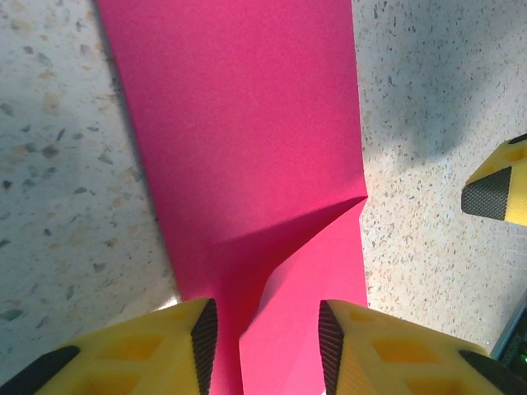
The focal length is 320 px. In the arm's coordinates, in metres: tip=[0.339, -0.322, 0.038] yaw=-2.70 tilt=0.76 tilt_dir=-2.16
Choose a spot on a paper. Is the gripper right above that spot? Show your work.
Paper: pixel (242, 92)
Where the gripper would land: (224, 289)
Error right in the image: about 0.007 m
Error up in the image: about 0.067 m
Image right, in the arm's axes = (cos(yaw), sin(yaw)) = (cos(-2.70), sin(-2.70)) = (-0.904, -0.427)
Image up, in the arm's axes = (-sin(yaw), cos(yaw)) = (0.427, -0.904)
Move = error right * image right + error up * image up = 0.007 * (-0.904, -0.427) + 0.067 * (0.427, -0.904) = (0.022, -0.064) m
Target = tip + move = (0.339, -0.322) + (0.022, -0.064) = (0.361, -0.386) m
Distance to move = sqrt(0.022^2 + (-0.064)^2) = 0.068 m
Lined up (within 0.02 m)? 0.068 >= 0.02, so no
